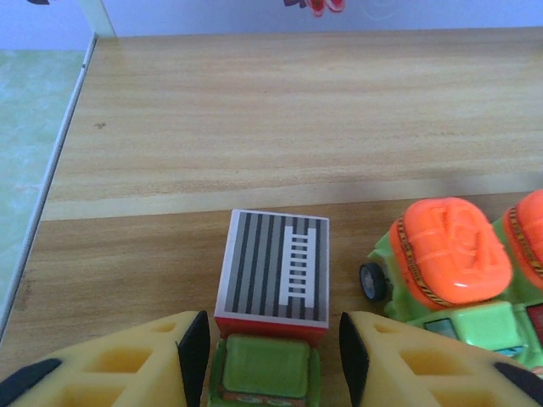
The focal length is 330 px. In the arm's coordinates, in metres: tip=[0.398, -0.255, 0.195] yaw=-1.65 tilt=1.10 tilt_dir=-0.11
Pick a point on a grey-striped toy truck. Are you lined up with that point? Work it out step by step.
Grey-striped toy truck: pixel (273, 267)
Going straight down, the gripper lands at: (275, 307)
Offset right in the picture ~ -0.001 m
Offset up in the picture ~ 0.005 m
Picture right, in the arm's axes = (cos(yaw), sin(yaw)) = (cos(-1.65), sin(-1.65)) = (-0.079, -0.997)
Picture up, in the arm's axes = (-sin(yaw), cos(yaw)) = (0.997, -0.079)
Move = offset right * picture right + offset up * picture up = -0.001 * (-0.079, -0.997) + 0.005 * (0.997, -0.079) = (0.005, 0.001) m
Goal = tip + move = (0.398, -0.255) + (0.005, 0.001) = (0.403, -0.254) m
Distance to move = sqrt(0.005**2 + 0.001**2) = 0.005 m
Lined up (within 0.02 m)? 0.005 < 0.02, so yes
